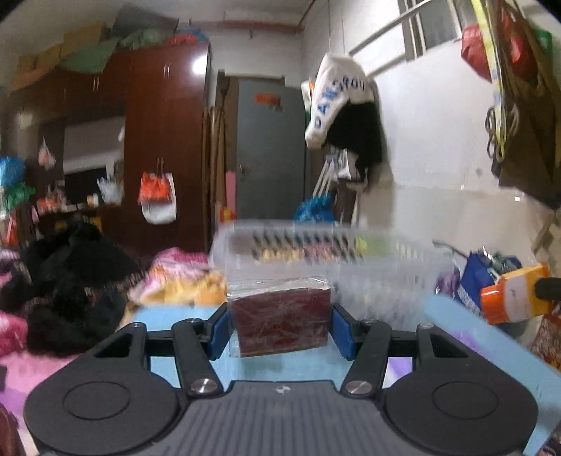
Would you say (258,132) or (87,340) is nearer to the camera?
(87,340)

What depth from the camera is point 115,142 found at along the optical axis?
2.266m

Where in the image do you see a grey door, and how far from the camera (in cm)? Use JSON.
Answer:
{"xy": [270, 147], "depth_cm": 255.1}

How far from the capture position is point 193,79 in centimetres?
191.8

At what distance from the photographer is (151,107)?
1907 millimetres

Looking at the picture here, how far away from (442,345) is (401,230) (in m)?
1.278

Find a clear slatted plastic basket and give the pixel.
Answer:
(326, 253)

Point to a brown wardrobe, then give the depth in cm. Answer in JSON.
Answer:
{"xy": [165, 140], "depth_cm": 203.1}

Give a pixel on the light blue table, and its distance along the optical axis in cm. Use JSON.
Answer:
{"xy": [467, 321], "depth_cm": 35.2}

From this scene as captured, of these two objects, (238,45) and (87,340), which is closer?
(87,340)

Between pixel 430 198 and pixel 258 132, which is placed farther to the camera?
pixel 258 132

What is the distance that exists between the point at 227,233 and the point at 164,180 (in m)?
2.063

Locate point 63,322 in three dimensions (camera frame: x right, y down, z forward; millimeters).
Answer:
(-694, 233, 594)

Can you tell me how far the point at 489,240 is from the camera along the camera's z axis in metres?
0.704

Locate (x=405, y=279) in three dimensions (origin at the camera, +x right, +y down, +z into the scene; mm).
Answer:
(133, 32, 257)

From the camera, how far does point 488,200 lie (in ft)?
2.290

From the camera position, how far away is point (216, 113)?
2.417 meters

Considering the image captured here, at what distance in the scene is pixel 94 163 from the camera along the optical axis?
2.255 meters

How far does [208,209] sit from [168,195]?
44.8 centimetres

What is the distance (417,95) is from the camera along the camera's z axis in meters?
0.971

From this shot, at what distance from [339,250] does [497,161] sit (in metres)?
0.519
